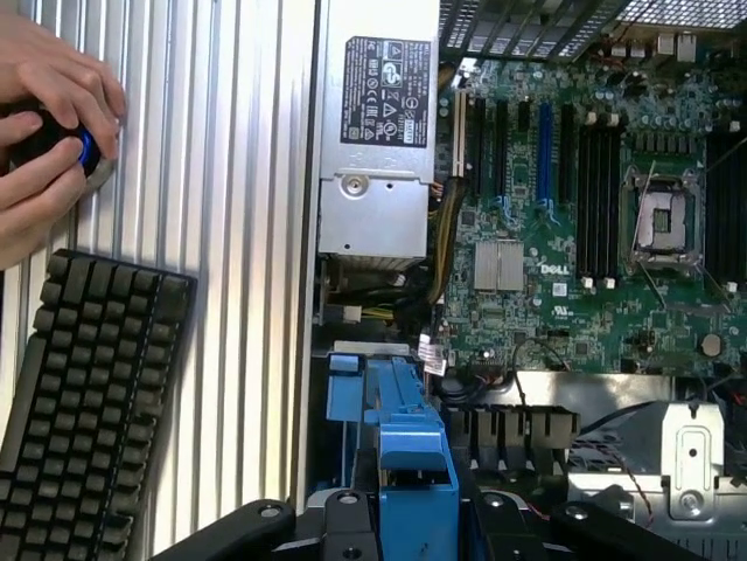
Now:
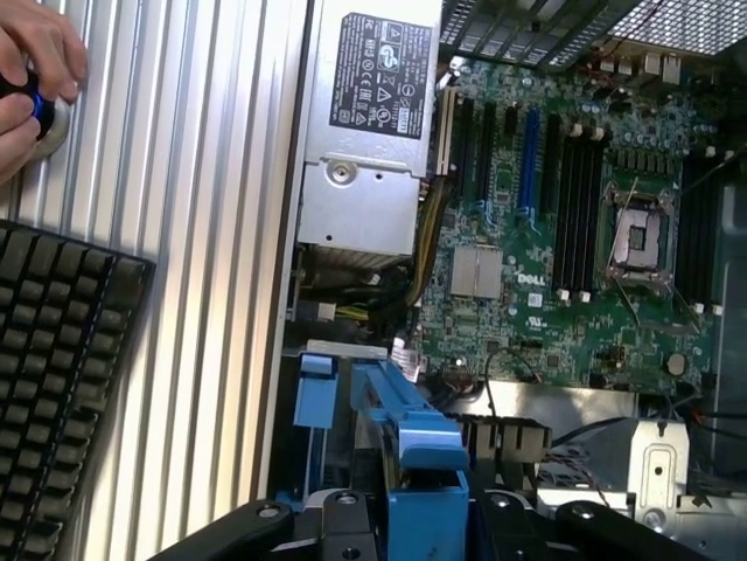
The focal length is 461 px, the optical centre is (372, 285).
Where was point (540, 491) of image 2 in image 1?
[572, 476]
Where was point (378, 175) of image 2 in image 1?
[389, 185]
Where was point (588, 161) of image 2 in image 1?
[606, 148]
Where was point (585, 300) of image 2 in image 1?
[610, 287]
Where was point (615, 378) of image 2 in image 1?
[647, 362]
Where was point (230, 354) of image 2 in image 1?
[270, 358]
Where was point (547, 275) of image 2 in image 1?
[571, 264]
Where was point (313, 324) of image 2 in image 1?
[341, 326]
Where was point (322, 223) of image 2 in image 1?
[340, 234]
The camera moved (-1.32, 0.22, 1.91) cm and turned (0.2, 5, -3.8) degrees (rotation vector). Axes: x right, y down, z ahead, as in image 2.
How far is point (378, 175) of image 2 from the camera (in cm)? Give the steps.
In image 1: (389, 185)
Lens distortion: small
Without the rotation = (389, 185) rotated by (-0.2, -5, 3.8) degrees = (355, 187)
Disparity in x = 355 - 378 = -23 px
Pixels from centre = 355 - 372 = -17 px
Depth = (focal length · move right - pixels from centre · move ahead) / disparity = (461 · (-1.32) - (-17) · 1.91) / (-23) = (-608.52 - (-32.47)) / (-23) = -576.05 / (-23) = 25.0 cm
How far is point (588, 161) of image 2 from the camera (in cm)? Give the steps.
In image 1: (606, 148)
Lens distortion: small
Without the rotation = (606, 148) rotated by (-0.2, -5, 3.8) degrees = (565, 169)
Disparity in x = 565 - 588 = -23 px
Pixels from centre = 565 - 372 = 193 px
Depth = (focal length · move right - pixels from centre · move ahead) / disparity = (461 · (-1.32) - 193 · 1.91) / (-23) = (-608.52 - 368.63) / (-23) = -977.15 / (-23) = 42.5 cm
